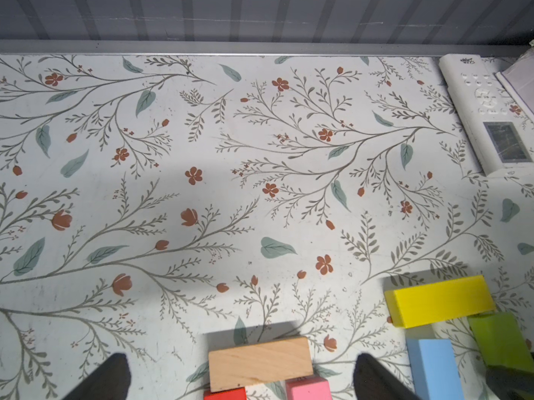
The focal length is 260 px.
### When passing the yellow rectangular wooden block @ (x=244, y=366) over to the white remote, does the object travel leftward in the photo?
no

### If the white remote were perfectly sharp in this shot, would any blur on the light blue block @ (x=438, y=386) come from it being in front of the focus or behind the focus?
in front of the focus

### When handing tools across in bottom-to-top image order, which of the white remote or the yellow rectangular wooden block @ (x=244, y=366) passes over last?
the white remote

### First claim: the light blue block @ (x=438, y=386) is nearer the camera than the white remote. Second claim: the white remote is nearer the camera than the light blue block @ (x=438, y=386). Which is false, the first claim or the second claim?
the second claim

### With x growing to the right, is centre_x minus the white remote's x greater than zero?
no

### Poking the light blue block @ (x=438, y=386) so it drifts away from the yellow rectangular wooden block @ (x=244, y=366): left or right side, as the camera sees it?
left

